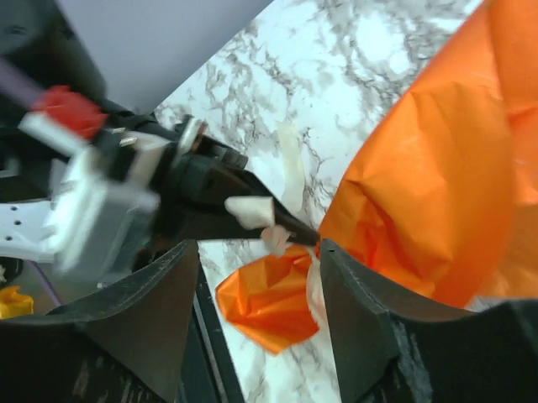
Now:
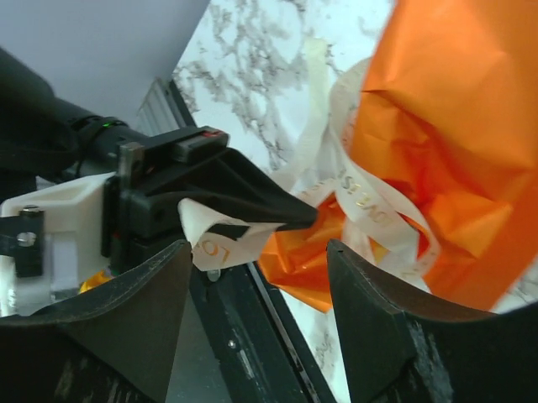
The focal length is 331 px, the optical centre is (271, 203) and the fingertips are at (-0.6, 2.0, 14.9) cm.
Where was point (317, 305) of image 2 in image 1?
[268, 346]
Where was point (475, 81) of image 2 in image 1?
[424, 194]
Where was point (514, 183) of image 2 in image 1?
[439, 269]
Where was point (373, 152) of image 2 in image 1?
[342, 226]
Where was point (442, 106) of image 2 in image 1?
[399, 204]
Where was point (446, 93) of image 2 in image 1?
[404, 197]
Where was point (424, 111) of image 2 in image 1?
[386, 205]
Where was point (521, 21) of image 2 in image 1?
[457, 165]
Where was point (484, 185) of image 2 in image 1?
[418, 267]
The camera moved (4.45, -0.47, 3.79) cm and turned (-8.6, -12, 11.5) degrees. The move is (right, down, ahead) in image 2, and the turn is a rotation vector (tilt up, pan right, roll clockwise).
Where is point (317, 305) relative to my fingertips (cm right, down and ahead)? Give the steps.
In image 1: (268, 346)
Lens distortion: small
Without the rotation = (268, 346) rotated by (8.6, 12, -11.5) degrees = (360, 284)
Shift in x = 360 − 317 = 43 px
Pixels from centre = 360 − 271 = 89 px
Depth = (focal length × move right − pixels from centre × move ahead) ÷ shift = (331 × 4.45 − 89 × 3.79) ÷ 43 = (1472.95 − 337.31) ÷ 43 = 1135.64 ÷ 43 = 26.4 cm
Right of the camera = (x − centre x) × depth ÷ focal length = (317 − 271) × 26.4 ÷ 331 = 3.7 cm
Down from the camera = (y − centre y) × depth ÷ focal length = (305 − 203) × 26.4 ÷ 331 = 8.1 cm
From the fingertips = (right, down, depth) − fingertips = (3.7, 8.1, 26.4) − (-0.6, 2.0, 14.9) = (4.3, 6.1, 11.5) cm
Between the fingers? no
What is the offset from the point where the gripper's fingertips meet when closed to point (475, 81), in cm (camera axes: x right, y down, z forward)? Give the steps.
In image 1: (424, 194)
Lens distortion: small
Without the rotation = (424, 194) rotated by (8.6, 12, -11.5) degrees = (512, 96)
Shift in x = 512 − 475 = 37 px
Pixels from centre = 512 − 271 = 241 px
Depth = (focal length × move right − pixels from centre × move ahead) ÷ shift = (331 × 4.45 − 241 × 3.79) ÷ 37 = (1472.95 − 913.39) ÷ 37 = 559.56 ÷ 37 = 15.1 cm
Right of the camera = (x − centre x) × depth ÷ focal length = (475 − 271) × 15.1 ÷ 331 = 9.3 cm
Down from the camera = (y − centre y) × depth ÷ focal length = (81 − 203) × 15.1 ÷ 331 = -5.6 cm
From the fingertips = (right, down, depth) − fingertips = (9.3, -5.6, 15.1) − (-0.6, 2.0, 14.9) = (9.9, -7.6, 0.2) cm
Between the fingers? no
